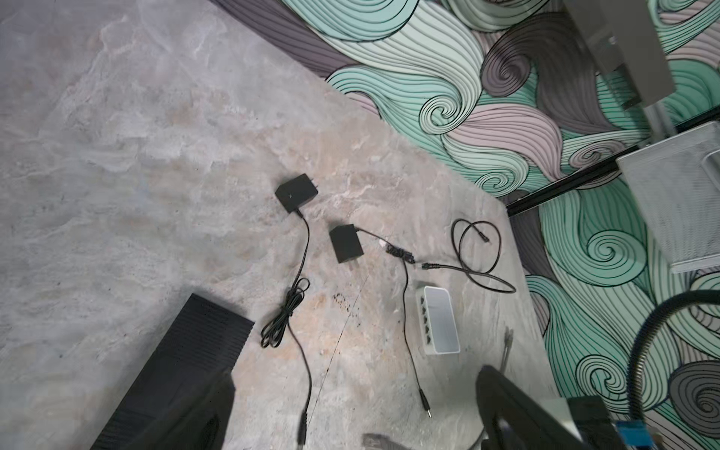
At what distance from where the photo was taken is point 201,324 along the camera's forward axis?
235 millimetres

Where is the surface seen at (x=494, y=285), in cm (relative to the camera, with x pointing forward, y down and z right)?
(63.5, 12.8, 35.1)

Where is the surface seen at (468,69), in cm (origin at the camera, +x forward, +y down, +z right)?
(54.5, -32.6, 24.7)

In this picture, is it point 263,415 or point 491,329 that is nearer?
point 263,415

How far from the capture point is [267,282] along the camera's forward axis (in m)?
0.312

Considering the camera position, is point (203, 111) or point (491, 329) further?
point (491, 329)

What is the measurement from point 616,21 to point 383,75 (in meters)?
0.365

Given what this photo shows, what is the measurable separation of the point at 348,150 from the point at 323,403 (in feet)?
1.289

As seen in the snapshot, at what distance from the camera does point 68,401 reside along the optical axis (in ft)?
0.630

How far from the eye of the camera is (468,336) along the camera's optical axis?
499 millimetres

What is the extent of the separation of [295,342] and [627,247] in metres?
0.857

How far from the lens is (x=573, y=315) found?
69.8cm

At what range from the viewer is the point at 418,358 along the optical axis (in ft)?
1.332

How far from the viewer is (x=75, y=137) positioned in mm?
253

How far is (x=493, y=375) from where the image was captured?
0.084m

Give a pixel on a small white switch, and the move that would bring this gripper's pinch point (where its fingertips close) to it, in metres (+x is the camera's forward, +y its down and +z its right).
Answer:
(437, 323), offset (0.336, 0.095, 0.142)

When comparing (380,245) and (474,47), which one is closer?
(380,245)

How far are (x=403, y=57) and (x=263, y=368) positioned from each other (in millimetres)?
576
